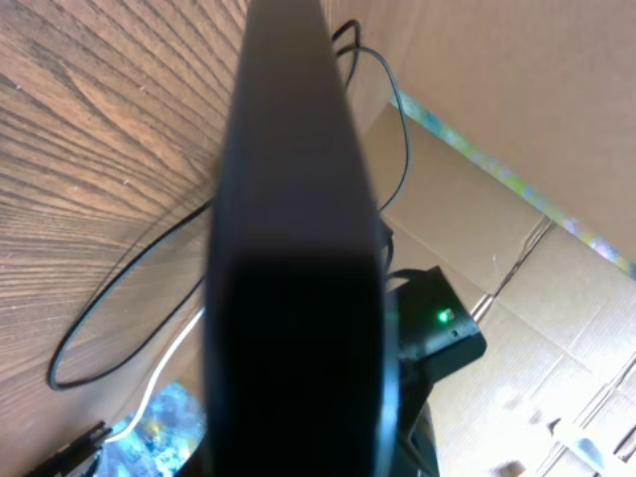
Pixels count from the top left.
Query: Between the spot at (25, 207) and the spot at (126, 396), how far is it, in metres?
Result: 0.505
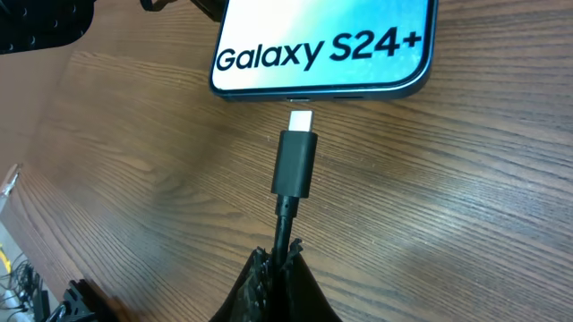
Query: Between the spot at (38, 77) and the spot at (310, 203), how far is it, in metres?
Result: 0.811
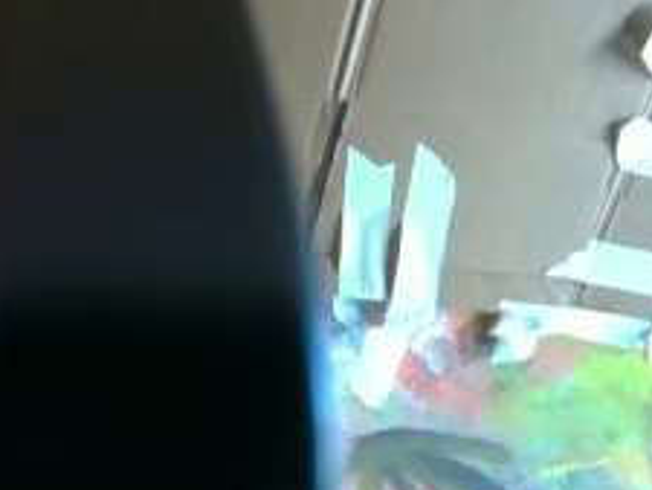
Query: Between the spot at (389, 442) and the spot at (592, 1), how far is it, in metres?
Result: 0.557
